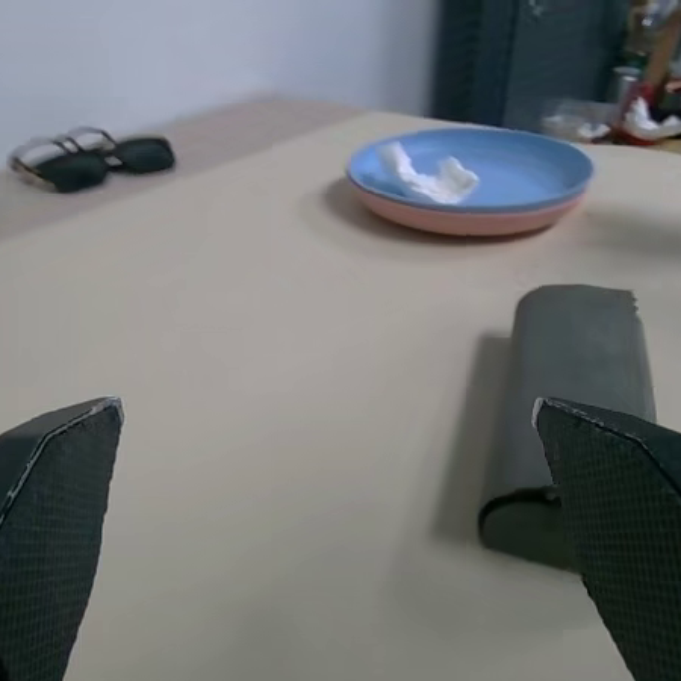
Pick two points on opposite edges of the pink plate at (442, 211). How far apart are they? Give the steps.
Actual size ≈ 14.0 cm
Opposite edges: (368, 208), (562, 217)
Size in pixels = sqrt((562 - 368)^2 + (217 - 208)^2) = 194 px
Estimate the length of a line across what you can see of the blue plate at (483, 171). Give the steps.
Actual size ≈ 19.1 cm
Opposite edges: (348, 171), (592, 171)
Size in pixels = 592 - 348 = 244 px
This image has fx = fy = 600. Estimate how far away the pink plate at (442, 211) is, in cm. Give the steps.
Depth = focal length * actual size / size in pixels = 600 * 14.0 / 194 = 43.3 cm
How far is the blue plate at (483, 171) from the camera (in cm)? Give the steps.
Depth = focal length * actual size / size in pixels = 600 * 19.1 / 244 = 47.0 cm
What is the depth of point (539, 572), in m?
0.205
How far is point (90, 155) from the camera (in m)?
0.591
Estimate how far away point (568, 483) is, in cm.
9.2
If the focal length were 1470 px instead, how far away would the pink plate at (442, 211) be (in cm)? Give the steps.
Depth = focal length * actual size / size in pixels = 1470 * 14.0 / 194 = 106.1 cm
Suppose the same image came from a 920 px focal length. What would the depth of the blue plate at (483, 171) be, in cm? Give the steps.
Depth = focal length * actual size / size in pixels = 920 * 19.1 / 244 = 72.0 cm
